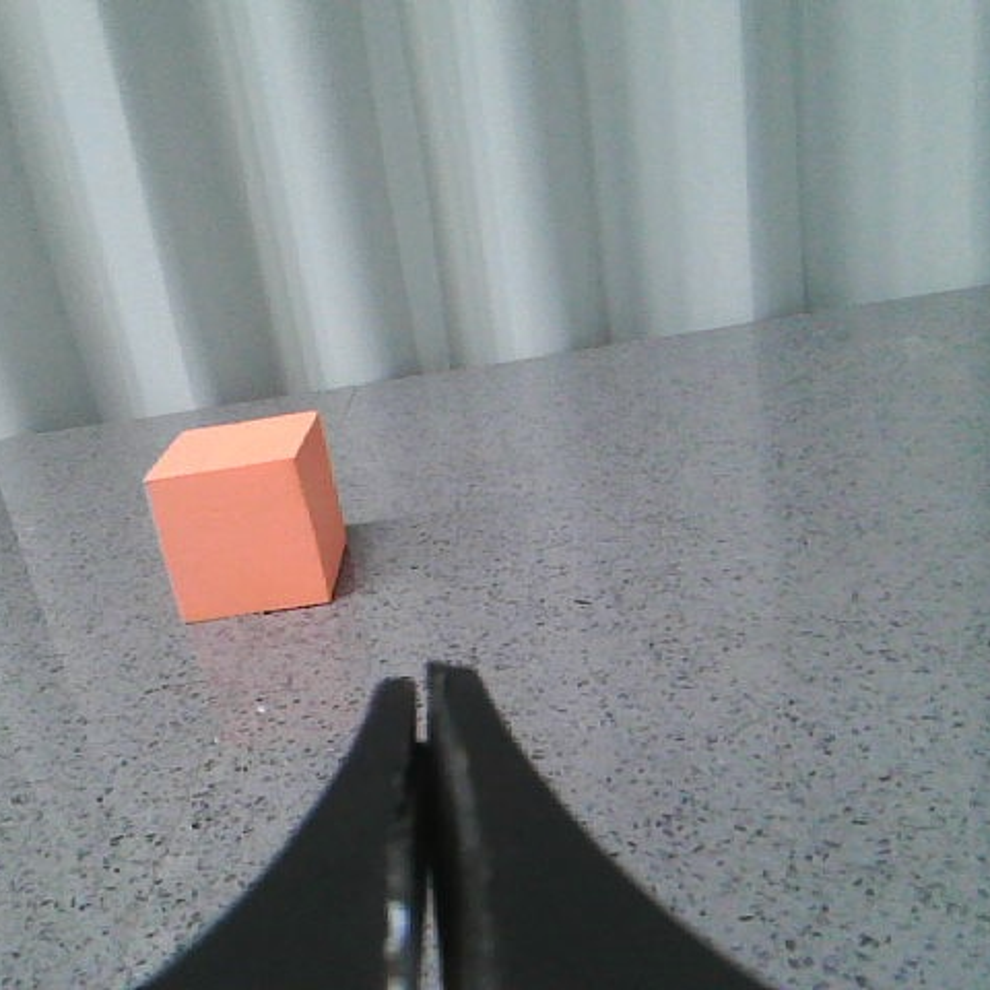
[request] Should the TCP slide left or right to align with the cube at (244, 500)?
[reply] left
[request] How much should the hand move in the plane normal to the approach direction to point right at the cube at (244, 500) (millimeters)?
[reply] left by 68 millimeters, then down by 74 millimeters
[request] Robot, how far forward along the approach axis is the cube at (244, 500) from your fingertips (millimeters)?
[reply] 257 millimeters
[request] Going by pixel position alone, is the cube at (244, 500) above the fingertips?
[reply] yes
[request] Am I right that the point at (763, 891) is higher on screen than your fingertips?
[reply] no
